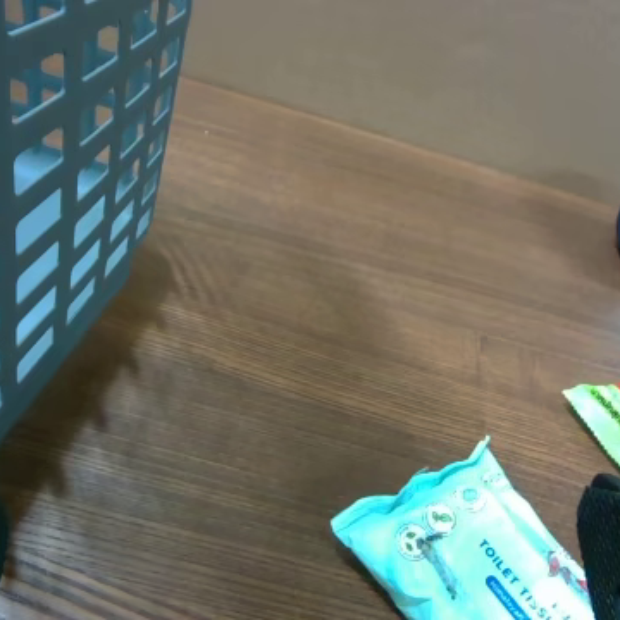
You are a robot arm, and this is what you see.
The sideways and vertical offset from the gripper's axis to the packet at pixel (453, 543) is 0.063m right and 0.107m down.
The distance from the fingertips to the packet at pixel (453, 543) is 0.152m.
